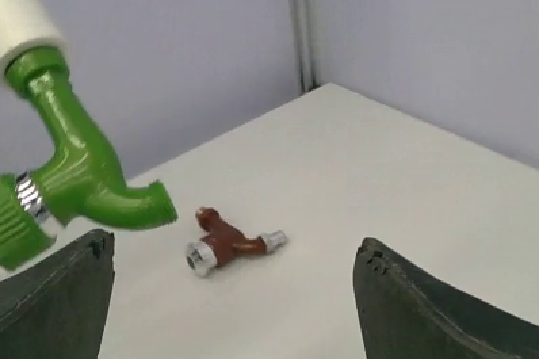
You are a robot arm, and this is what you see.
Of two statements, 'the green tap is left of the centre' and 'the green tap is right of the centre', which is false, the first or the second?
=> the second
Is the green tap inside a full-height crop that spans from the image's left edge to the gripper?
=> yes
